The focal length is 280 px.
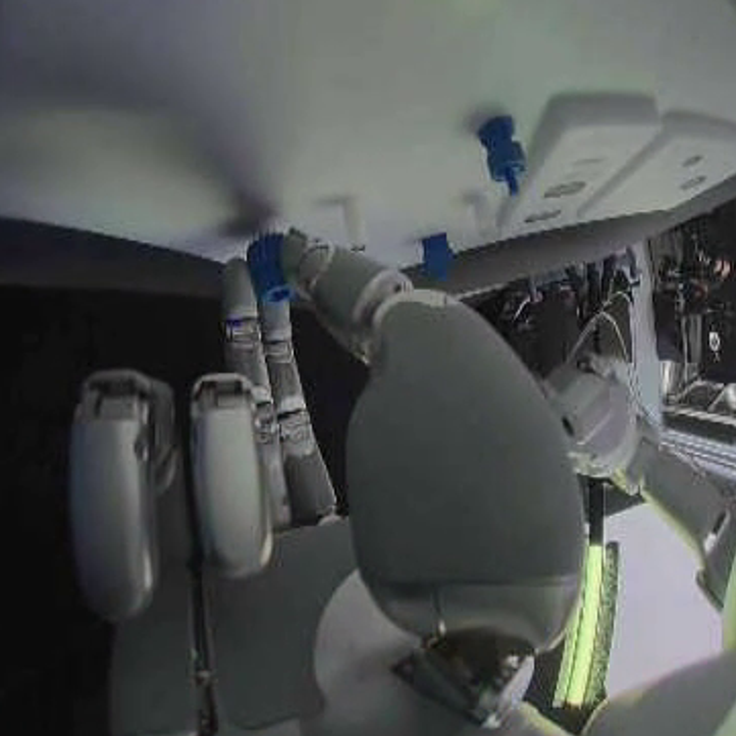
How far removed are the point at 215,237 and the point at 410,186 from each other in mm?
91

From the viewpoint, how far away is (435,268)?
0.191 m

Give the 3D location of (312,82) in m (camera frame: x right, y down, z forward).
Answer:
(-0.012, -0.056, 0.052)

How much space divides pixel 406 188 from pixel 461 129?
0.039m

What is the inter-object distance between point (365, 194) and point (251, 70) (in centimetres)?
7.5

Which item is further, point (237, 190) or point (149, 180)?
point (237, 190)

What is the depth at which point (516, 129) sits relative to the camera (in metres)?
0.080

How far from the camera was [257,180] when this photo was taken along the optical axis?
0.082m

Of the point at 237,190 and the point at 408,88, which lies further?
the point at 237,190

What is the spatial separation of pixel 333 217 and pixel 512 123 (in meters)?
0.086

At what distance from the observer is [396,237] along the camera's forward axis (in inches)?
6.88

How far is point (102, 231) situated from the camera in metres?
0.065

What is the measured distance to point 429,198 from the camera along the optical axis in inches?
5.09

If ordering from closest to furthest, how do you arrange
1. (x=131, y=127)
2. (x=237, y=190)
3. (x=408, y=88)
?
(x=131, y=127) → (x=408, y=88) → (x=237, y=190)

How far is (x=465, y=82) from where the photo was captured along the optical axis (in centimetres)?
5.9

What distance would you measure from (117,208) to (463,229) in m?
0.200

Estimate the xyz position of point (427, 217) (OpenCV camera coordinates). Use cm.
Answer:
(3.6, -7.1, 15.2)

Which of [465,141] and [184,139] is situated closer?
[184,139]

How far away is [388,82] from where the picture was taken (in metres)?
0.057

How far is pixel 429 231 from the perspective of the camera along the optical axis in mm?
178

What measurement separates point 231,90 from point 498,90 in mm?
75

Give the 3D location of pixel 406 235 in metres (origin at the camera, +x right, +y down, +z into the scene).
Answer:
(0.027, -0.071, 0.176)

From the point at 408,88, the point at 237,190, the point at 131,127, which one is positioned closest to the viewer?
the point at 131,127
